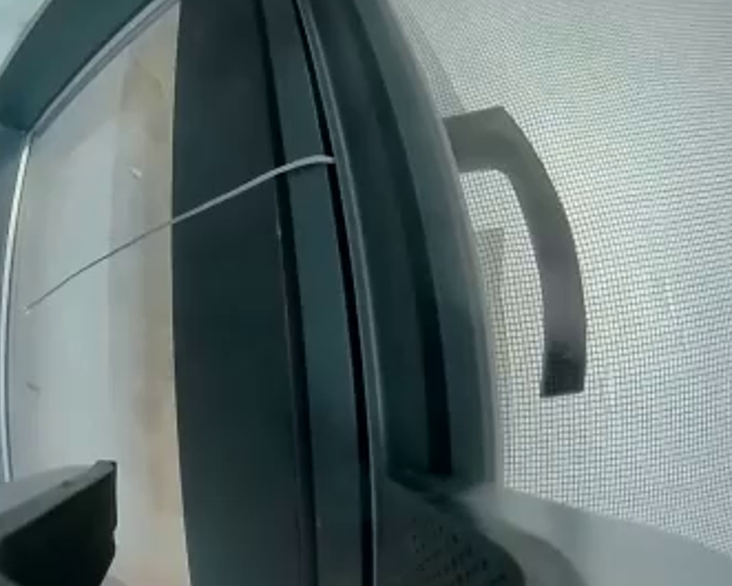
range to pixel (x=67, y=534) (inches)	1.9
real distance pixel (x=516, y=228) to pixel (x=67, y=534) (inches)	7.5
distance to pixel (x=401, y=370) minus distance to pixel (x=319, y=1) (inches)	-1.3
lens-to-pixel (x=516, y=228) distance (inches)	5.9
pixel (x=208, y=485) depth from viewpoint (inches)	4.7
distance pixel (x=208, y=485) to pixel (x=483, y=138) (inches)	7.9
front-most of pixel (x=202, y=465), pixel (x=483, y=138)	pixel (x=202, y=465)
